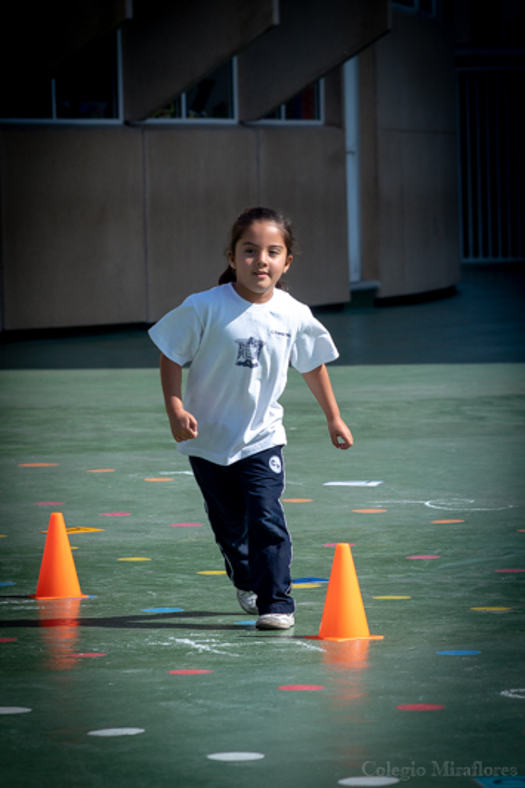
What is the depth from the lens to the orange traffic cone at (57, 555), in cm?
1273.4
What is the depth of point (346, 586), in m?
11.156
